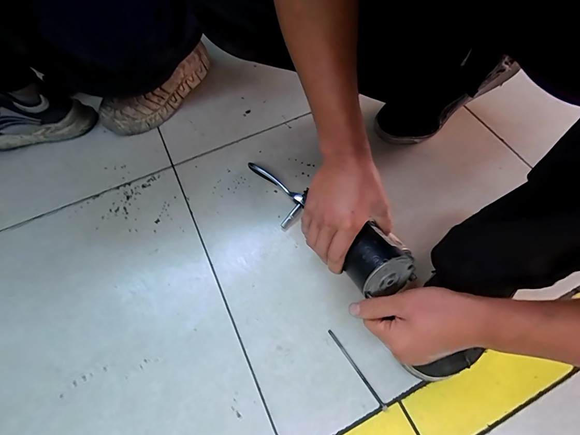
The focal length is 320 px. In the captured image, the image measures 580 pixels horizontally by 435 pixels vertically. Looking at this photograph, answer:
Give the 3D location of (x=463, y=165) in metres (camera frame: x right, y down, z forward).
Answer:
(0.329, -0.098, 0.605)

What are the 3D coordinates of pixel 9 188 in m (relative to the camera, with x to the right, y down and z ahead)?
(-0.516, -0.053, 0.587)

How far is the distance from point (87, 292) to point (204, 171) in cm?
28.4

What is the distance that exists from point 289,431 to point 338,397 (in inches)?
3.00

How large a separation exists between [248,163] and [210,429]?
1.410 feet

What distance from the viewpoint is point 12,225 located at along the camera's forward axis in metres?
0.56

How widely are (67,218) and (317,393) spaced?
510 millimetres

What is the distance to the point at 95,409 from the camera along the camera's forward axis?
1.409 ft

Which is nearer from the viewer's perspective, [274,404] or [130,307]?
[274,404]

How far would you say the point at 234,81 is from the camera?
2.422ft

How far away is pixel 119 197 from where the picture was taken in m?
0.59

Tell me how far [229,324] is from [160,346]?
4.01 inches

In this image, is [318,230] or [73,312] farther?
[73,312]

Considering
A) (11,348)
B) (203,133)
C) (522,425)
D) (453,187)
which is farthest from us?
(203,133)

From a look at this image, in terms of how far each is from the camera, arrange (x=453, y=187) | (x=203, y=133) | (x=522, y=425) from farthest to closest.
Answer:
(x=203, y=133) → (x=453, y=187) → (x=522, y=425)

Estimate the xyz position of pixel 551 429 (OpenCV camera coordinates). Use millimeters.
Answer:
(332, 270, 406)

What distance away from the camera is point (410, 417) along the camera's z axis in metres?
0.42

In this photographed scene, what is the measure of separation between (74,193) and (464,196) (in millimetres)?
710

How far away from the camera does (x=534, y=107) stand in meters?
0.65

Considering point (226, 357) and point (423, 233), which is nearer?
point (226, 357)

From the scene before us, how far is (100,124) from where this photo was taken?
65.6 centimetres

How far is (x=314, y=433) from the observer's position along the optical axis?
0.41 metres

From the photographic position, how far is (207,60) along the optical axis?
0.72 m
